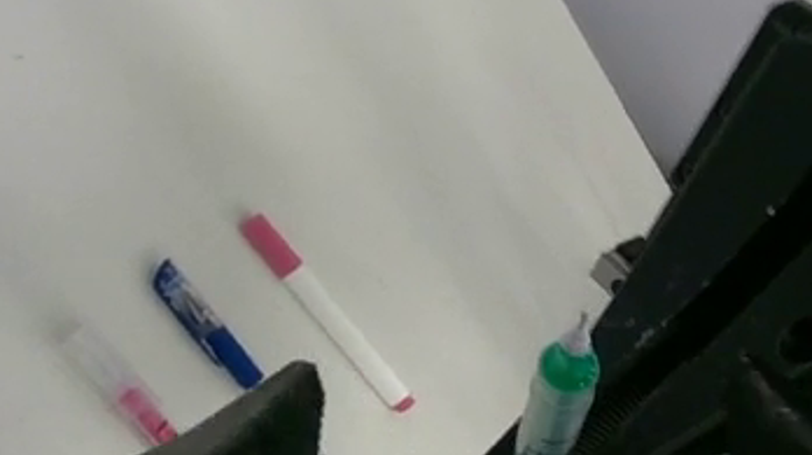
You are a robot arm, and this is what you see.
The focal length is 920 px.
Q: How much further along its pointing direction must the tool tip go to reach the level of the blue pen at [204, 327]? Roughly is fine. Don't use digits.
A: Fifteen centimetres
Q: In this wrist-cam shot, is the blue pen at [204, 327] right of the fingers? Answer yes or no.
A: No
